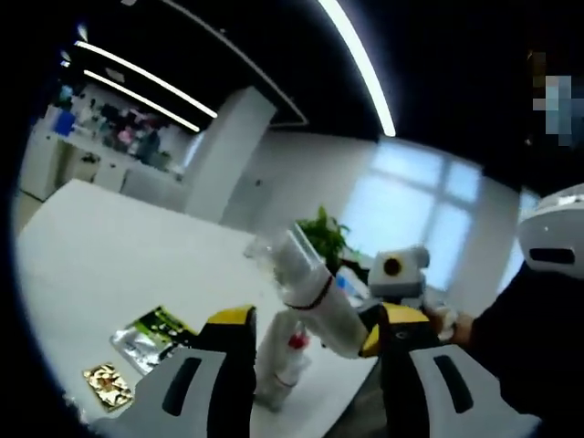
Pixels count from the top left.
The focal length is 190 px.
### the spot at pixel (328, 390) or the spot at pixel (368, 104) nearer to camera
the spot at pixel (328, 390)

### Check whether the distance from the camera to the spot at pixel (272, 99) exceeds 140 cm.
yes

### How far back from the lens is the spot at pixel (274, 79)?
223 cm

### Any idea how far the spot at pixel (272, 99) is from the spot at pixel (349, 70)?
147 cm

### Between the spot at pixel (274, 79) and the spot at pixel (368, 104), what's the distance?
143 cm

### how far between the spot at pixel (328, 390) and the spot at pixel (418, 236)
226 cm

